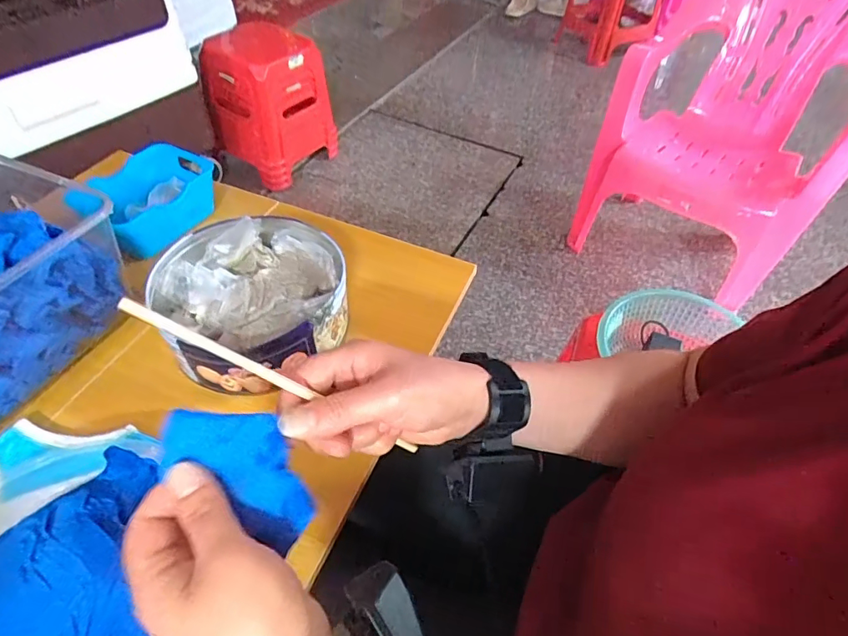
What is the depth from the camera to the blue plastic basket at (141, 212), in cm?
63.1
